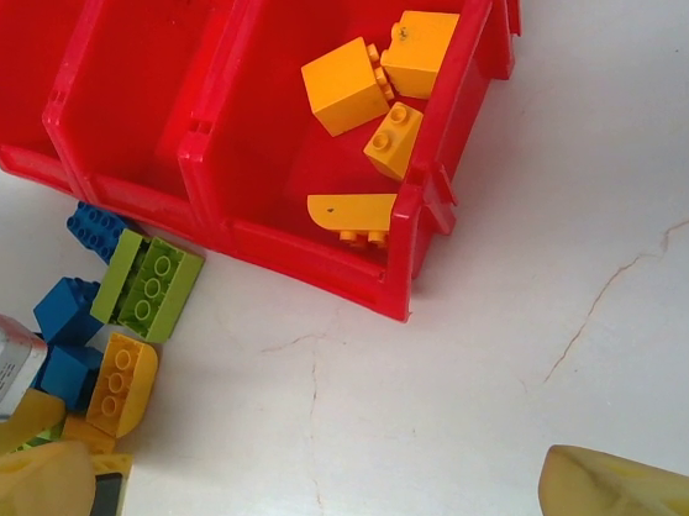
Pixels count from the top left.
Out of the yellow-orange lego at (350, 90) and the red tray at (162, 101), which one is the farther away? the red tray
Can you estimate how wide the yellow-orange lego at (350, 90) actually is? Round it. ~0.04 metres
